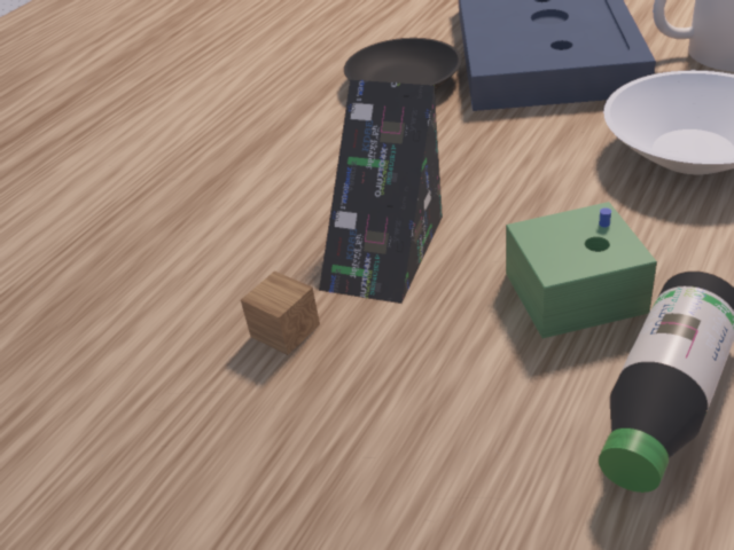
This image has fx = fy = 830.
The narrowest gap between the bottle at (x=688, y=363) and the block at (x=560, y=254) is 7 mm.
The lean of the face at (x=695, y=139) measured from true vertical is 90°.
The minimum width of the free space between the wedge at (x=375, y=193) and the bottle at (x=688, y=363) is 151 mm.
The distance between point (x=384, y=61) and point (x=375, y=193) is 291 mm.
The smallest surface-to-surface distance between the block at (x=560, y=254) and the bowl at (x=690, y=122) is 73 mm.
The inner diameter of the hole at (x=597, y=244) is 15 mm.
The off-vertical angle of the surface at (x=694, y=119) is 52°.
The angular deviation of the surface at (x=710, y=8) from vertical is 0°.
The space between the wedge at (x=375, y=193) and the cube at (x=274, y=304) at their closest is 25 mm.
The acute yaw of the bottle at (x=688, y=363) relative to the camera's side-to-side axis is 59°.
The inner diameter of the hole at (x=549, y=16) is 35 mm.
